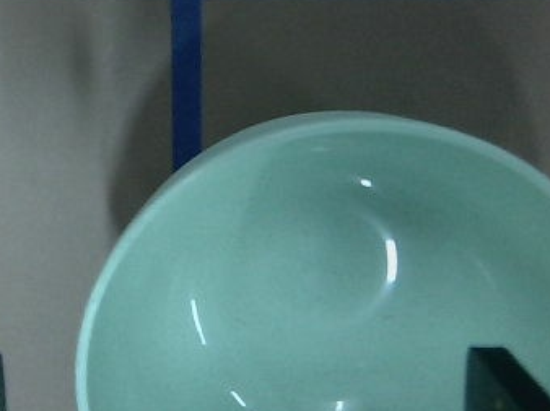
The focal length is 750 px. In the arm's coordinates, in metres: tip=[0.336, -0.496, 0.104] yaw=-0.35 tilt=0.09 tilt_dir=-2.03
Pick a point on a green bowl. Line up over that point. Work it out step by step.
Green bowl: pixel (288, 309)
Going straight down, the gripper lands at: (214, 225)
Gap right in the picture ≈ 0.025 m
Gap up in the picture ≈ -0.034 m
Picture right, in the arm's axes = (cos(yaw), sin(yaw)) = (cos(-0.35), sin(-0.35)) = (0.939, -0.343)
Picture up, in the arm's axes = (-sin(yaw), cos(yaw)) = (0.343, 0.939)
Move = gap right × picture right + gap up × picture up = 0.025 × (0.939, -0.343) + (-0.034) × (0.343, 0.939) = (0.012, -0.041) m
New position = tip + move = (0.336, -0.496) + (0.012, -0.041) = (0.348, -0.537) m
Distance to move = √(0.012² + (-0.041)²) = 0.043 m
Lined up before moving (within 0.02 m)? 0.043 ≥ 0.02, so no
